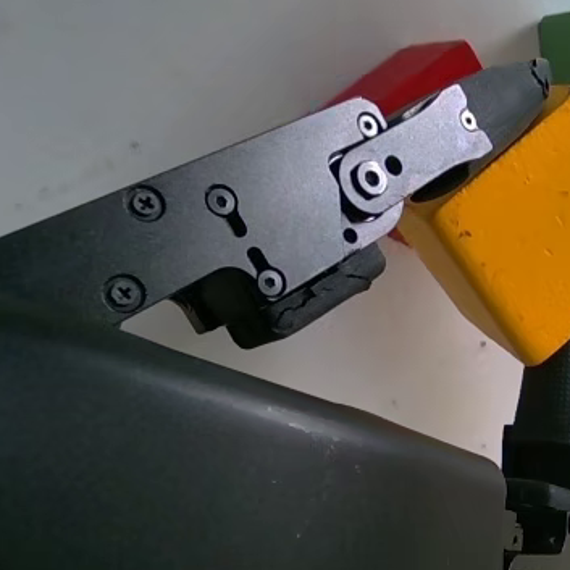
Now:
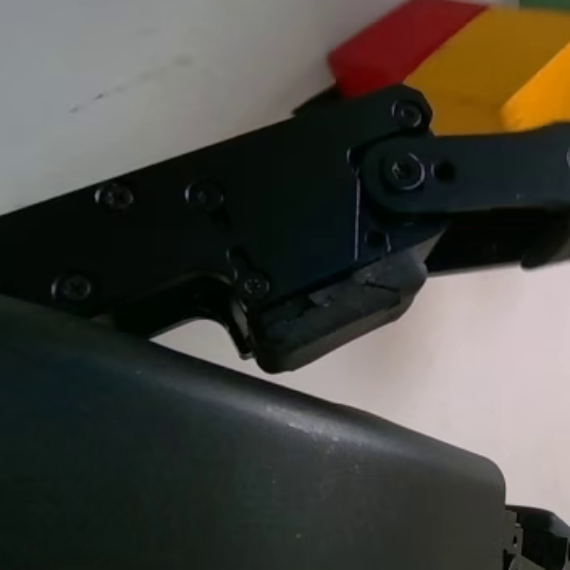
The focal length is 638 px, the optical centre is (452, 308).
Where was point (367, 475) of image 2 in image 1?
on the gripper
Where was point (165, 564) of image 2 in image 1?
on the gripper
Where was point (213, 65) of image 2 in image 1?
[172, 145]
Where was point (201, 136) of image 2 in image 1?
hidden
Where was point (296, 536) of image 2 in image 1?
on the gripper
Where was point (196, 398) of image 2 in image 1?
on the gripper
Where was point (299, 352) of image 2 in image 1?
on the gripper
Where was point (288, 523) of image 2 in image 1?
on the gripper
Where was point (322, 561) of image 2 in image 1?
on the gripper
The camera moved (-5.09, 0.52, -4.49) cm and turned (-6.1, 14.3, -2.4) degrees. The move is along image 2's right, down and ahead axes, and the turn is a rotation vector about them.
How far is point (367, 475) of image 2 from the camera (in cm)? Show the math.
Match in image 1: it moves with the camera, so can't triangulate
Depth ≈ 7.5 cm
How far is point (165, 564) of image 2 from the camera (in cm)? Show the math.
Match in image 1: it moves with the camera, so can't triangulate
Depth ≈ 5.7 cm
